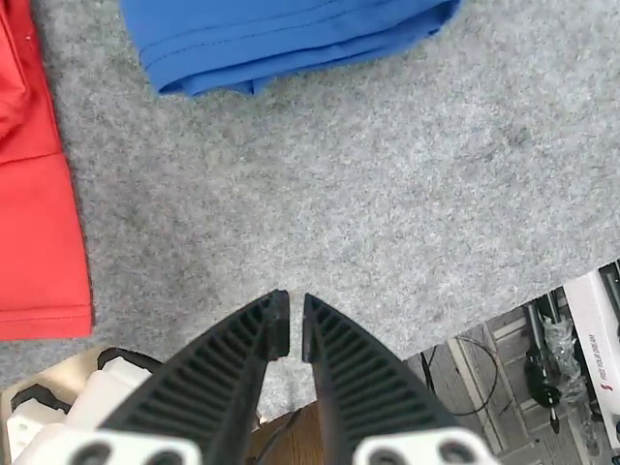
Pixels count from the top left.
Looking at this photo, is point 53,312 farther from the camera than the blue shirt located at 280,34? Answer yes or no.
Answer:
Yes.
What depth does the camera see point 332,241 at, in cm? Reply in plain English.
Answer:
In this image, the depth of point 332,241 is roughly 25.0 centimetres.
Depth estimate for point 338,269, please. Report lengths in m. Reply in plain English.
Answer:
Measured from the camera, point 338,269 is 0.255 metres away.
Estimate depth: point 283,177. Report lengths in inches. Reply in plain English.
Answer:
From the viewpoint of this photo, point 283,177 is 9.3 inches away.
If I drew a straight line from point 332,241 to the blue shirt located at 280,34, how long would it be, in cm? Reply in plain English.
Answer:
The distance of point 332,241 from the blue shirt located at 280,34 is about 11.2 centimetres.
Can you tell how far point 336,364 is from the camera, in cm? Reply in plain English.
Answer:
The distance between the lens and point 336,364 is 10.0 centimetres.
